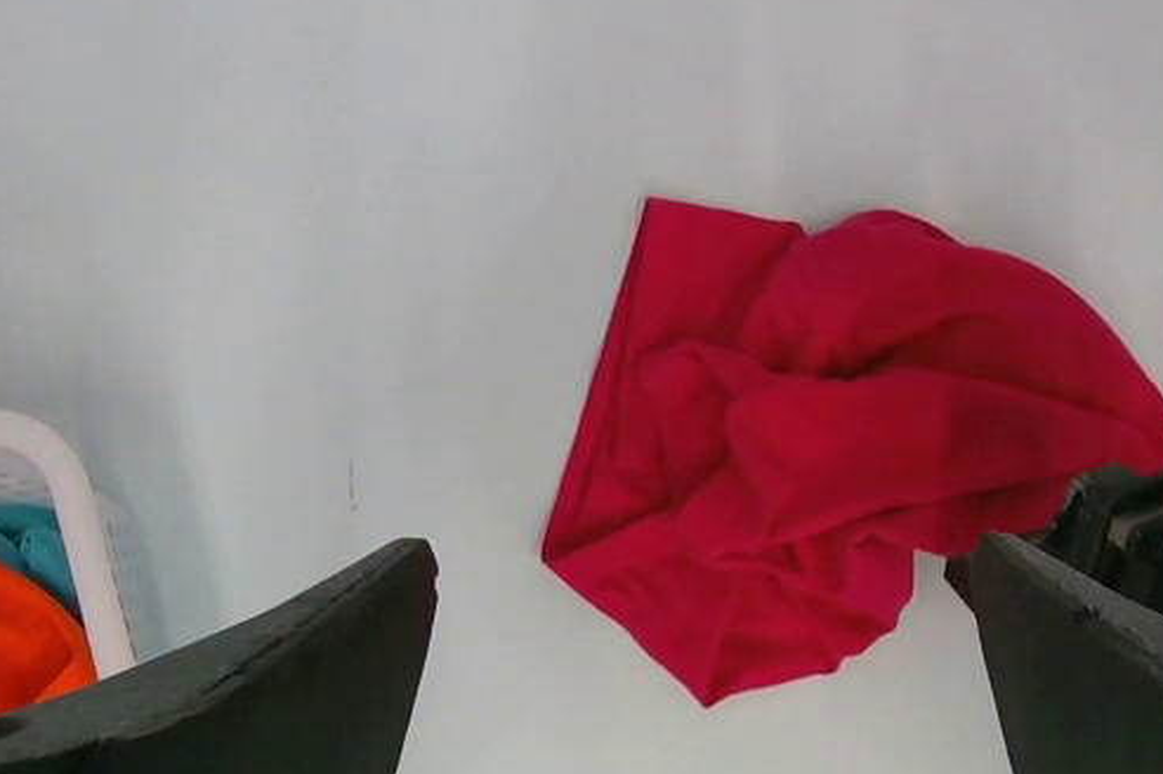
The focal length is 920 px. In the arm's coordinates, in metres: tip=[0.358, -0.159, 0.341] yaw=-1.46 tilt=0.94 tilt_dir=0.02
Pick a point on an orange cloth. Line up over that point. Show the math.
Orange cloth: at (22, 652)
Spot straight below the gripper: (636, 517)
Offset right in the image ≈ -0.250 m
Offset up in the image ≈ -0.051 m
Image right, in the arm's axes = (cos(yaw), sin(yaw)) = (cos(-1.46), sin(-1.46)) = (0.111, -0.994)
Image up, in the arm's axes = (-sin(yaw), cos(yaw)) = (0.994, 0.111)
Move = offset right × image right + offset up × image up = -0.250 × (0.111, -0.994) + (-0.051) × (0.994, 0.111) = (-0.078, 0.243) m
New position = tip + move = (0.358, -0.159) + (-0.078, 0.243) = (0.280, 0.084) m
Length of the move = √((-0.078)² + 0.243²) = 0.255 m
Lined up already (within 0.02 m)? 0.255 ≥ 0.02, so no
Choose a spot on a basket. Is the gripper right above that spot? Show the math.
Basket: at (10, 456)
Spot straight below the gripper: (636, 517)
Offset right in the image ≈ -0.246 m
Offset up in the image ≈ 0.027 m
Image right, in the arm's axes = (cos(yaw), sin(yaw)) = (cos(-1.46), sin(-1.46)) = (0.111, -0.994)
Image up, in the arm's axes = (-sin(yaw), cos(yaw)) = (0.994, 0.111)
Move = offset right × image right + offset up × image up = -0.246 × (0.111, -0.994) + 0.027 × (0.994, 0.111) = (0.000, 0.248) m
New position = tip + move = (0.358, -0.159) + (0.000, 0.248) = (0.358, 0.089) m
Length of the move = √(0.000² + 0.248²) = 0.248 m
Lined up (within 0.02 m)? 0.248 ≥ 0.02, so no
